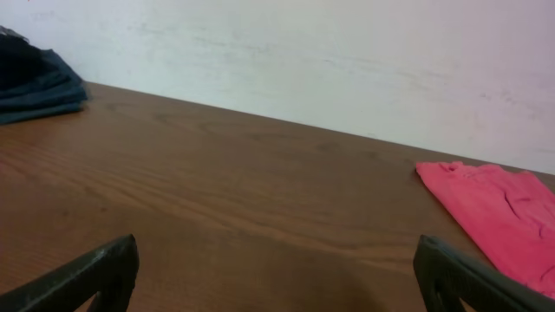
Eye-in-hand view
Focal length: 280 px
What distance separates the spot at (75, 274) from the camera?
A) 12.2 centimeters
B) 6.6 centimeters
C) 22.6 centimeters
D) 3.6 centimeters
B
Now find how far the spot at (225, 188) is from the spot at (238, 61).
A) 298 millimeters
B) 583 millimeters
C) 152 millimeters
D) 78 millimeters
A
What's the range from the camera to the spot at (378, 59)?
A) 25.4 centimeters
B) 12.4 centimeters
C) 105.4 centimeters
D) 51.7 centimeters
D
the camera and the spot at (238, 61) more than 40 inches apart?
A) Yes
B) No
B
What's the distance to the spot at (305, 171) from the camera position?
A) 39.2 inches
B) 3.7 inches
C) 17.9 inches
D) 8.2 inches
C
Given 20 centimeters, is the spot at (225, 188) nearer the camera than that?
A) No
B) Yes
A
